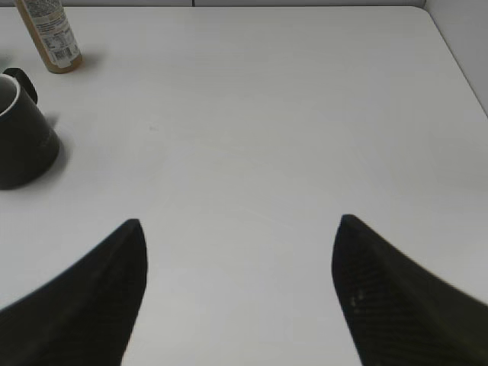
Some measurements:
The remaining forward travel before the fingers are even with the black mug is 253mm.
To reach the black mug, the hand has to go left.
